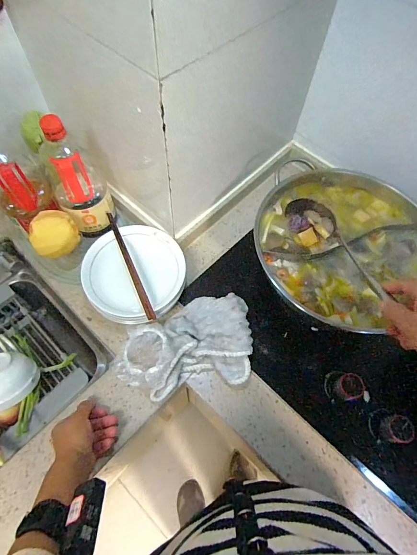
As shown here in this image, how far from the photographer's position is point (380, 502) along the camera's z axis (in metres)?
0.507

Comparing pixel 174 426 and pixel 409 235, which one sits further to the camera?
pixel 174 426

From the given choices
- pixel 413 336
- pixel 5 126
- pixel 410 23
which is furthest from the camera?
pixel 5 126

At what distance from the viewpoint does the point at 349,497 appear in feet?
1.671

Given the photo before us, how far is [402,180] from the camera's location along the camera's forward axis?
68.1 cm

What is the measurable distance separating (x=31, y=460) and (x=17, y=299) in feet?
1.154

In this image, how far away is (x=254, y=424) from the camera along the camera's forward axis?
1.827 feet

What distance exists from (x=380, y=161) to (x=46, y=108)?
2.386ft

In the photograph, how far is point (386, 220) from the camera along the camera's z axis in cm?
59.0

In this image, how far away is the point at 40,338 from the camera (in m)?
0.747

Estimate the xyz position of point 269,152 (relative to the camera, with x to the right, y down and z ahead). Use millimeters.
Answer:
(149, -307, 782)

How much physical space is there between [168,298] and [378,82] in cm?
57.4

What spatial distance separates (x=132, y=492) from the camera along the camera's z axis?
111.2cm

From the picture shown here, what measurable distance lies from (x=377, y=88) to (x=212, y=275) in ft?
1.596

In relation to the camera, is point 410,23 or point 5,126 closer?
point 410,23

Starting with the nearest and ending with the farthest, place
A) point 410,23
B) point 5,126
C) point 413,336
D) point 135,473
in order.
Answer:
1. point 413,336
2. point 410,23
3. point 5,126
4. point 135,473

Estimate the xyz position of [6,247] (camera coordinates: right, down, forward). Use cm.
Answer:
(-43.5, -6.6, 68.9)

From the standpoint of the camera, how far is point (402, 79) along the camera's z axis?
0.583 meters

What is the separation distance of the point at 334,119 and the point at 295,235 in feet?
1.074

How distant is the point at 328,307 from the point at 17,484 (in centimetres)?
56.2

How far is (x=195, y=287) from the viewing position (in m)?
0.664

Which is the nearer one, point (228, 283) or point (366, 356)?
point (366, 356)

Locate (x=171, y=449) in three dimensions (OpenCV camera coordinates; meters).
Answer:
(-0.139, 0.641, 1.194)
